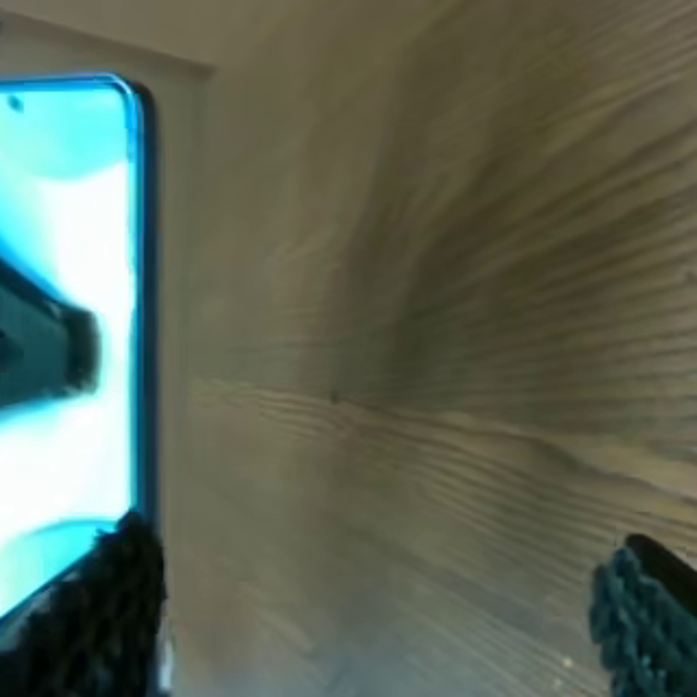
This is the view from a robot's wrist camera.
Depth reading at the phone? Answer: ~160 millimetres.
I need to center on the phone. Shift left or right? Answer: Left.
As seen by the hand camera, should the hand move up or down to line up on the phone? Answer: Up.
